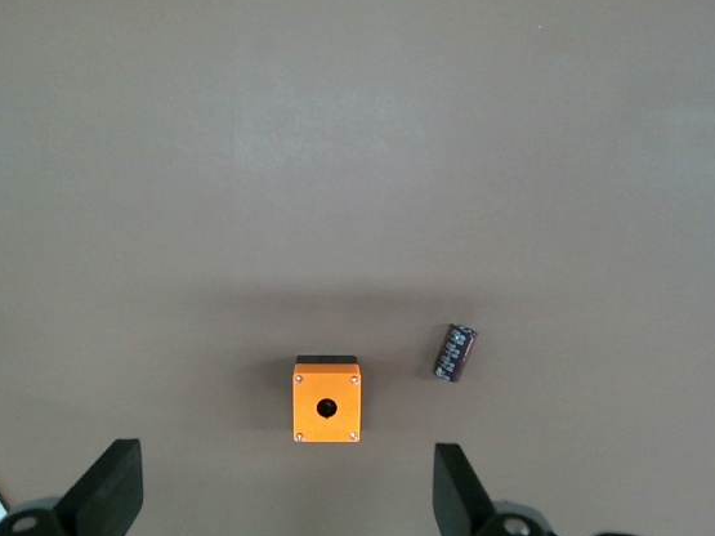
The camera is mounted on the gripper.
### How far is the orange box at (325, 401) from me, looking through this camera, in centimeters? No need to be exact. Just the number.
54

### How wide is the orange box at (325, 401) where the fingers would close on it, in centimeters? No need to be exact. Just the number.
7

